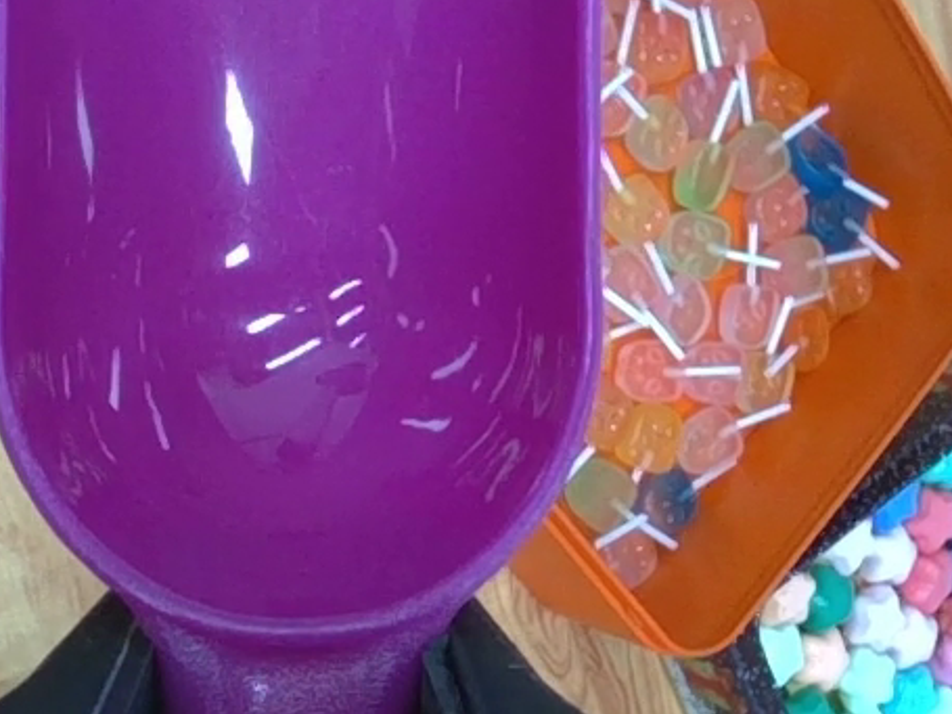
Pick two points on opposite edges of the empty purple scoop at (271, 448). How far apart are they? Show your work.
Real size ≈ 4.8 cm
Edge pixels: (8, 447), (577, 451)
Size in pixels = √((577 - 8)² + (451 - 447)²) = 569 px
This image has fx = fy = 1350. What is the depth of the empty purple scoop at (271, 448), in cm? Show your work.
Depth = focal length × real size / size in pixels = 1350 × 4.8 / 569 = 11.4 cm
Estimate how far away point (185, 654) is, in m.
0.113
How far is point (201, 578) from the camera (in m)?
0.111
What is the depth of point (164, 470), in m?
0.117
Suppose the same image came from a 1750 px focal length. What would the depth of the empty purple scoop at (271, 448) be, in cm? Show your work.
Depth = focal length × real size / size in pixels = 1750 × 4.8 / 569 = 14.8 cm
